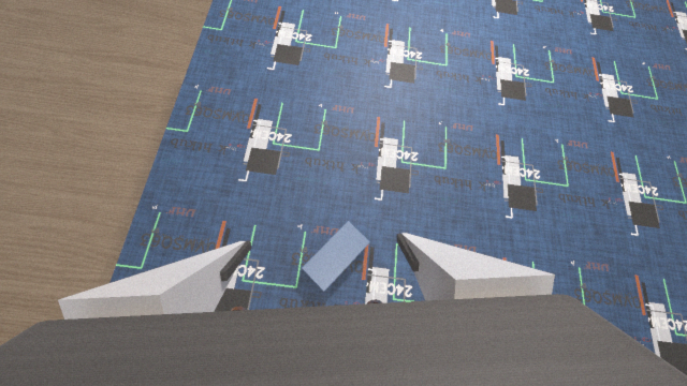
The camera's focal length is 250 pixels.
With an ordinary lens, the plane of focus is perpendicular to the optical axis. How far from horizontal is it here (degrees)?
17

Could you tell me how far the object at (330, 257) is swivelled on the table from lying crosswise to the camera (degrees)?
46

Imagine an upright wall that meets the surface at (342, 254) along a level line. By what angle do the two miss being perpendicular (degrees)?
0

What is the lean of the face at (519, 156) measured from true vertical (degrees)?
90

